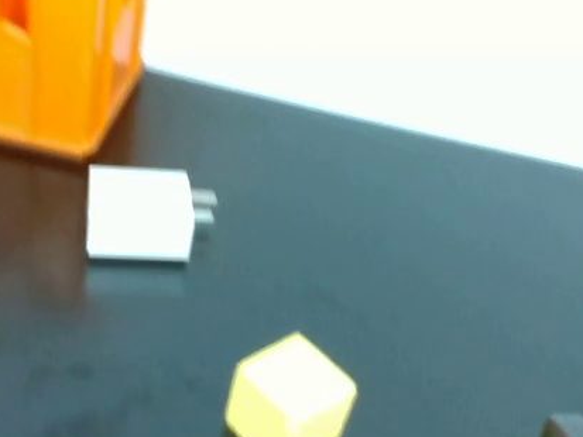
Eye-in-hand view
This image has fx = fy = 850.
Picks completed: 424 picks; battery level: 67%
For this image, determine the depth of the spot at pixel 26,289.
About 16.1 inches.

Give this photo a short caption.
Blurry view of objects on a dark tabletop

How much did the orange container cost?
The photo doesn't show what it cost, so I can't tell.

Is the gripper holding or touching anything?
Nothing that can be seen

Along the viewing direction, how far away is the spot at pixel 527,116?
About 26.5 inches.

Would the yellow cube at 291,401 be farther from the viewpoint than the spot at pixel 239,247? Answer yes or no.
No.

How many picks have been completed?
So far, 424 picks have been completed.

